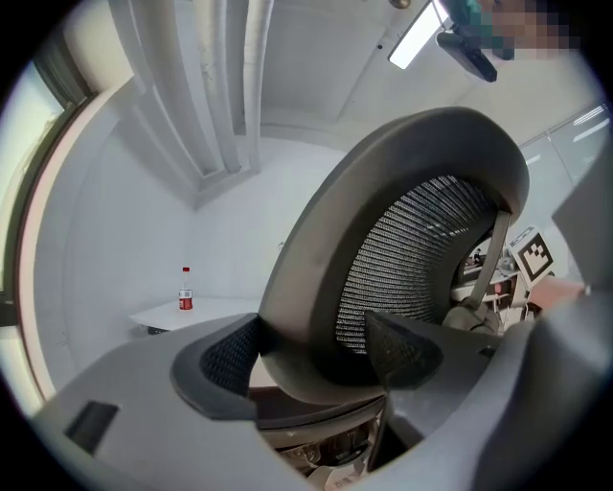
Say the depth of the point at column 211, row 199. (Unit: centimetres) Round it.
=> 107 centimetres
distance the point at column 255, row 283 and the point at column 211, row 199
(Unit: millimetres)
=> 801 millimetres
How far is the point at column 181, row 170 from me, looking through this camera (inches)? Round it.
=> 30 inches
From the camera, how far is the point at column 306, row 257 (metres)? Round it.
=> 0.08 metres
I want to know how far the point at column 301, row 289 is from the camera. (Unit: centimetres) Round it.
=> 8 centimetres
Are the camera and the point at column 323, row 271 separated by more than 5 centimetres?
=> yes
